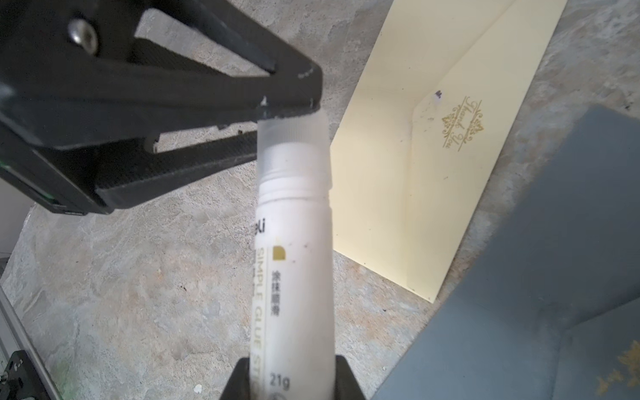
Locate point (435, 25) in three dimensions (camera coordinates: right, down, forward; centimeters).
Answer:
(8.5, -12.2, 23.5)

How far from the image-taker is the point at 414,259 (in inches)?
7.90

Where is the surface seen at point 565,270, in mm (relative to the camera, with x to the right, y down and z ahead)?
(133, 37, 176)

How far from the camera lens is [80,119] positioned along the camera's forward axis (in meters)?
0.061

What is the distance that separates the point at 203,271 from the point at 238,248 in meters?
0.044

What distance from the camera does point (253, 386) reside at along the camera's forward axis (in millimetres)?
70

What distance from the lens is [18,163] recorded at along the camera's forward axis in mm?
71

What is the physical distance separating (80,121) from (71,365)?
15.36 inches

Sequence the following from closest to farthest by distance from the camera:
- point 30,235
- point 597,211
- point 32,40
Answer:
point 32,40 → point 597,211 → point 30,235

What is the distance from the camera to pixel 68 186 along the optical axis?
0.082 m

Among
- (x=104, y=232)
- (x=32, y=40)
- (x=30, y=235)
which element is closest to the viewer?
(x=32, y=40)

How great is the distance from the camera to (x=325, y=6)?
0.918 feet

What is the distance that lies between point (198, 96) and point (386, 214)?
166 mm

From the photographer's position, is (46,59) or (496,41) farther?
(496,41)

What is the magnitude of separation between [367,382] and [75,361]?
33.8cm

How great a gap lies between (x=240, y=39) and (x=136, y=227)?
299mm

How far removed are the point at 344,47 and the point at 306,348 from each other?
0.251 metres

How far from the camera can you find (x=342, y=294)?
21.4 centimetres

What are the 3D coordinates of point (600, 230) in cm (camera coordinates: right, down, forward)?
(14.9, 1.6, 17.5)

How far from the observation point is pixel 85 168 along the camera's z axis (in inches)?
3.37

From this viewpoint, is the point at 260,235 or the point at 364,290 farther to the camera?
the point at 364,290

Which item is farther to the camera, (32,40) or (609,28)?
(609,28)

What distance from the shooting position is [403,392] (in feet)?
0.611
